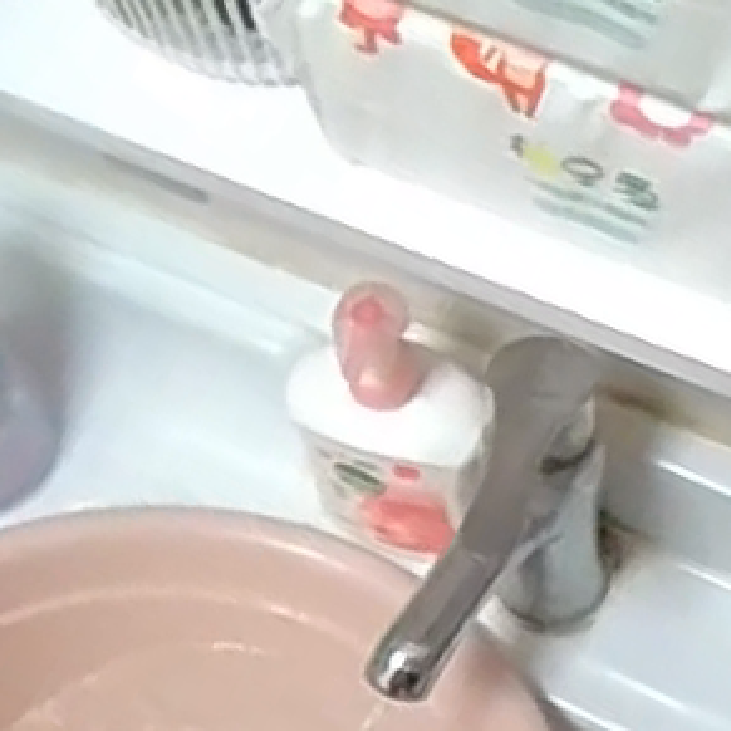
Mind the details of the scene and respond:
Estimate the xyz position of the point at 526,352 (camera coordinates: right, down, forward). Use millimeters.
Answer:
(66, -5, 632)

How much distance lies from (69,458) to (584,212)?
503 mm

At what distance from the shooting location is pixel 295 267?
0.780 metres

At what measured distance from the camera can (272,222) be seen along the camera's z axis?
776mm

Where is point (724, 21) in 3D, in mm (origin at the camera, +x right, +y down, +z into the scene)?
(73, -70, 308)

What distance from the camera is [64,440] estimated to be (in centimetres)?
85.1

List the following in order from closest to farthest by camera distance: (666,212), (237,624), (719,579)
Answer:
(666,212) < (719,579) < (237,624)

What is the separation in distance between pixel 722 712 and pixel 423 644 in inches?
7.58

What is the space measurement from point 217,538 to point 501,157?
1.358 ft

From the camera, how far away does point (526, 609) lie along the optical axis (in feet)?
2.460

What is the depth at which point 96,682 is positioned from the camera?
820 millimetres

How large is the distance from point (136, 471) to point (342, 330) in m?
0.269

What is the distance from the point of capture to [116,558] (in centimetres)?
76.4

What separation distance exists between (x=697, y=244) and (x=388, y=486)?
33.5 centimetres

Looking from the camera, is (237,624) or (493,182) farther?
(237,624)

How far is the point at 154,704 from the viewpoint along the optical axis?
828mm

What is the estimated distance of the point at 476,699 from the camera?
73.5 cm

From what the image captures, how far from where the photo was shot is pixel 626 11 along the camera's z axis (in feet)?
1.043

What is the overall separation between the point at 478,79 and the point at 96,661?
520 millimetres

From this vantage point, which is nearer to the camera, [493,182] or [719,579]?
[493,182]

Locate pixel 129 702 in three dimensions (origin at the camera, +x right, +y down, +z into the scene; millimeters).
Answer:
(-121, 173, 824)

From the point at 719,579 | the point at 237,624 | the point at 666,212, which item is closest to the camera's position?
the point at 666,212
